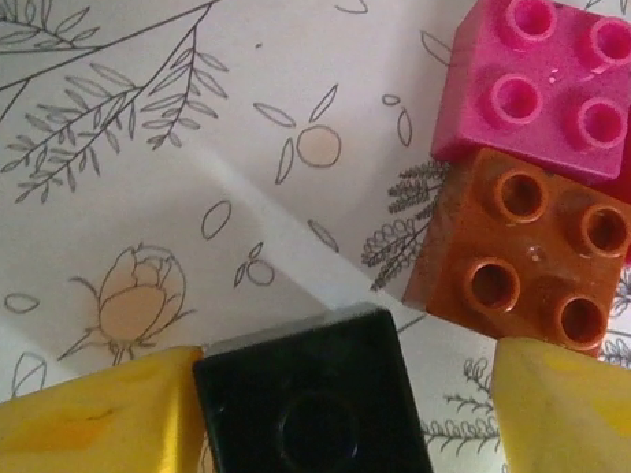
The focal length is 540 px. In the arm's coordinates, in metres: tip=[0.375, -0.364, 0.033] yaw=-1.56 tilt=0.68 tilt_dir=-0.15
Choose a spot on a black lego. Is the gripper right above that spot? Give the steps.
Black lego: pixel (310, 420)
Spot straight below the gripper: (350, 369)
Offset right in the image: about -0.008 m
Offset up in the image: about -0.006 m
Image right, in the arm's axes = (cos(yaw), sin(yaw)) = (cos(-1.56), sin(-1.56)) = (0.011, -1.000)
Image up, in the arm's axes = (-sin(yaw), cos(yaw)) = (1.000, 0.011)
Move = offset right * image right + offset up * image up = -0.008 * (0.011, -1.000) + (-0.006) * (1.000, 0.011) = (-0.006, 0.008) m
New position = tip + move = (0.375, -0.364) + (-0.006, 0.008) = (0.369, -0.356) m
Distance to move = sqrt((-0.006)^2 + 0.008^2) = 0.010 m
Lined up (within 0.02 m)? 0.010 < 0.02, so yes
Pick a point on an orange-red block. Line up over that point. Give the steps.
Orange-red block: pixel (527, 248)
Spot straight below the gripper: (350, 369)
Offset right in the image: about 0.030 m
Offset up in the image: about 0.020 m
Image right, in the arm's axes = (cos(yaw), sin(yaw)) = (cos(-1.56), sin(-1.56)) = (0.011, -1.000)
Image up, in the arm's axes = (-sin(yaw), cos(yaw)) = (1.000, 0.011)
Move = offset right * image right + offset up * image up = 0.030 * (0.011, -1.000) + 0.020 * (1.000, 0.011) = (0.020, -0.030) m
New position = tip + move = (0.375, -0.364) + (0.020, -0.030) = (0.395, -0.394) m
Distance to move = sqrt(0.020^2 + (-0.030)^2) = 0.036 m
Lined up to begin with (within 0.02 m)? 0.036 >= 0.02, so no
